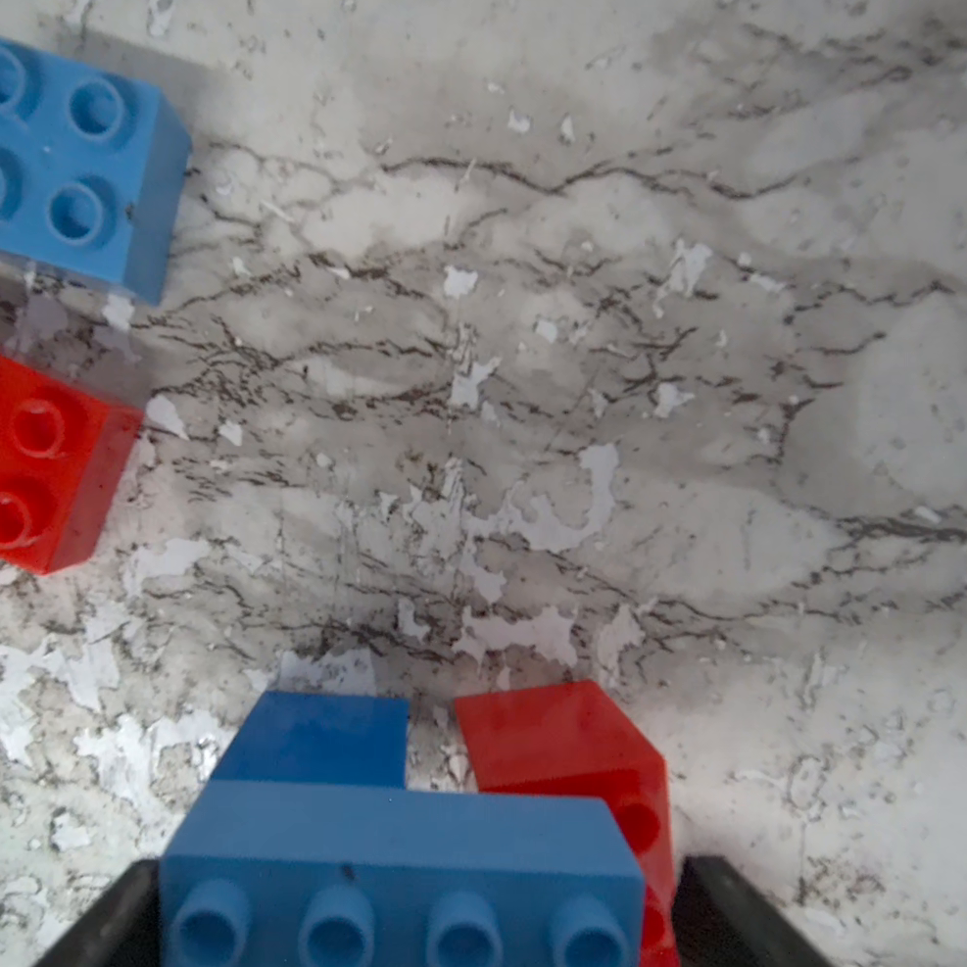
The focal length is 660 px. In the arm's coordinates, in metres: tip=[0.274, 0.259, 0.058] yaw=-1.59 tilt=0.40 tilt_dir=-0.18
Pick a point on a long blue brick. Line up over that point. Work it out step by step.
Long blue brick: at (311, 738)
Going straight down, the gripper lands at: (415, 904)
Gap right in the picture ~ -0.017 m
Gap up in the picture ~ 0.015 m
Picture right, in the arm's axes = (cos(yaw), sin(yaw)) = (cos(-1.59), sin(-1.59)) = (-0.019, -1.000)
Picture up, in the arm's axes = (-sin(yaw), cos(yaw)) = (1.000, -0.019)
Move = gap right * picture right + gap up * picture up = -0.017 * (-0.019, -1.000) + 0.015 * (1.000, -0.019) = (0.015, 0.017) m
Target = tip + move = (0.274, 0.259) + (0.015, 0.017) = (0.289, 0.276) m
Length of the move = sqrt(0.015**2 + 0.017**2) = 0.023 m
Lined up before moving (within 0.02 m)? 0.023 >= 0.02, so no
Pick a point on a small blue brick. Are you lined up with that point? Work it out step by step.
Small blue brick: at (69, 154)
Going straight down, the gripper lands at: (415, 904)
Gap right in the picture ~ -0.058 m
Gap up in the picture ~ 0.109 m
Picture right, in the arm's axes = (cos(yaw), sin(yaw)) = (cos(-1.59), sin(-1.59)) = (-0.019, -1.000)
Picture up, in the arm's axes = (-sin(yaw), cos(yaw)) = (1.000, -0.019)
Move = gap right * picture right + gap up * picture up = -0.058 * (-0.019, -1.000) + 0.109 * (1.000, -0.019) = (0.110, 0.056) m
Target = tip + move = (0.274, 0.259) + (0.110, 0.056) = (0.384, 0.315) m
Length of the move = sqrt(0.110**2 + 0.056**2) = 0.123 m
Lined up (within 0.02 m)? 0.123 >= 0.02, so no
